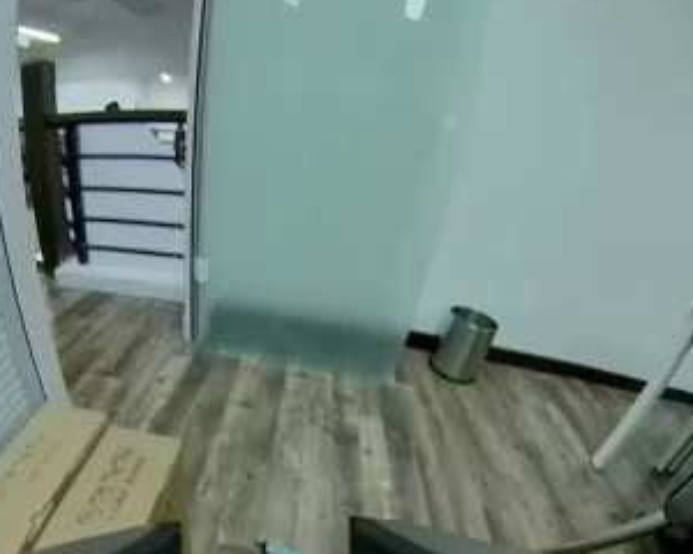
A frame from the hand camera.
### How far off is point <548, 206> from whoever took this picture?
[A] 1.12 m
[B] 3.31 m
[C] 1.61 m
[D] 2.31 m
[C] 1.61 m

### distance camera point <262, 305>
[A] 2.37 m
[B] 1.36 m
[B] 1.36 m

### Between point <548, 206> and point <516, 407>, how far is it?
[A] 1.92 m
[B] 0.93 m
[B] 0.93 m

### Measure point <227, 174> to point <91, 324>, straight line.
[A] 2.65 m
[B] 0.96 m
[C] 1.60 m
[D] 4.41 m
[B] 0.96 m

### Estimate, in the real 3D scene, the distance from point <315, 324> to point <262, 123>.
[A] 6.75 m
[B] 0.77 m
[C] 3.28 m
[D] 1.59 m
[B] 0.77 m

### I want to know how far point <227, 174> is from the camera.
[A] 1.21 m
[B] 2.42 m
[A] 1.21 m

